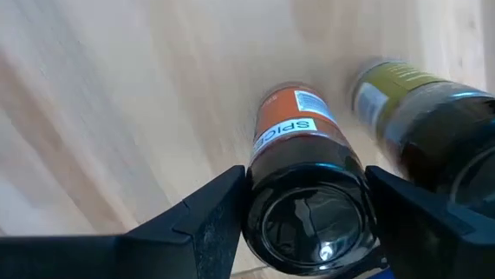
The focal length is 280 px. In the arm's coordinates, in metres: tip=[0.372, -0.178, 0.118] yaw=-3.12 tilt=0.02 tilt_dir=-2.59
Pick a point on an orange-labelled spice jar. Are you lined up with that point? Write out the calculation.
Orange-labelled spice jar: at (299, 180)
Going straight down, the gripper lands at: (307, 176)
Offset right in the picture ≈ -0.005 m
Offset up in the picture ≈ 0.013 m
Picture right, in the arm's axes = (cos(yaw), sin(yaw)) = (cos(-3.12), sin(-3.12)) = (-1.000, -0.022)
Picture up, in the arm's axes = (-sin(yaw), cos(yaw)) = (0.022, -1.000)
Move = offset right · picture right + offset up · picture up = -0.005 · (-1.000, -0.022) + 0.013 · (0.022, -1.000) = (0.005, -0.013) m
New position = tip + move = (0.372, -0.178) + (0.005, -0.013) = (0.377, -0.191) m
Distance to move = √(0.005² + (-0.013)²) = 0.014 m
Lined up (within 0.02 m)? 0.014 < 0.02, so yes
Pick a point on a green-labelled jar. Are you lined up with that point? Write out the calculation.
Green-labelled jar: at (448, 136)
Going straight down, the gripper lands at: (307, 176)
Offset right in the picture ≈ 0.042 m
Offset up in the picture ≈ 0.022 m
Picture right, in the arm's axes = (cos(yaw), sin(yaw)) = (cos(-3.12), sin(-3.12)) = (-1.000, -0.022)
Picture up, in the arm's axes = (-sin(yaw), cos(yaw)) = (0.022, -1.000)
Move = offset right · picture right + offset up · picture up = 0.042 · (-1.000, -0.022) + 0.022 · (0.022, -1.000) = (-0.042, -0.023) m
New position = tip + move = (0.372, -0.178) + (-0.042, -0.023) = (0.330, -0.201) m
Distance to move = √((-0.042)² + (-0.023)²) = 0.048 m
Lined up (within 0.02 m)? 0.048 ≥ 0.02, so no
